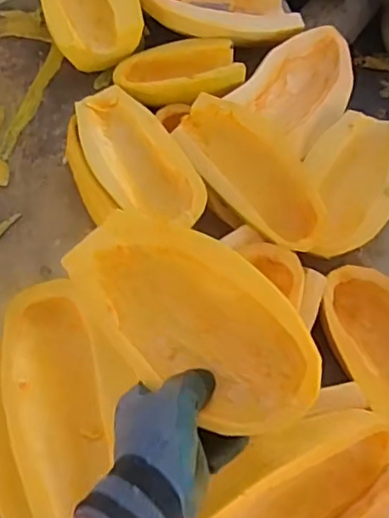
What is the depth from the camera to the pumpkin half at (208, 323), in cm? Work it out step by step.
Edge pixels: (100, 224), (296, 421)
Actual size parallel to the image plane ≈ 21.7 cm
Size in the image = sqrt((296 - 100)^2 + (421 - 224)^2) = 278 px
Focal length ≈ 580 px
Distance = focal length * actual size / size in the image = 580 * 21.7 / 278 = 45.3 cm
